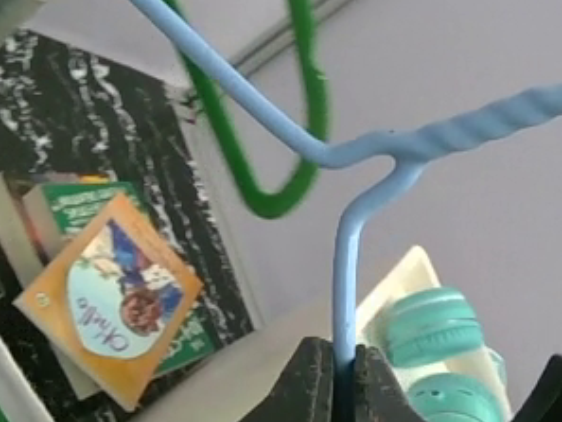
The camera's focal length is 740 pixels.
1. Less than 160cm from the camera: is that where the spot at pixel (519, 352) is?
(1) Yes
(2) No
(1) Yes
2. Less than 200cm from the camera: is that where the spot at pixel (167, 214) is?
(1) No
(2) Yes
(2) Yes
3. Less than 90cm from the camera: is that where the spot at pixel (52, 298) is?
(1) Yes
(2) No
(1) Yes
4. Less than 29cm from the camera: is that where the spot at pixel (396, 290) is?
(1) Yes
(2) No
(2) No
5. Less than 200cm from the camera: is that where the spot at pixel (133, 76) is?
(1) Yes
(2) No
(1) Yes
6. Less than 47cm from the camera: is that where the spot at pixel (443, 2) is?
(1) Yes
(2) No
(2) No
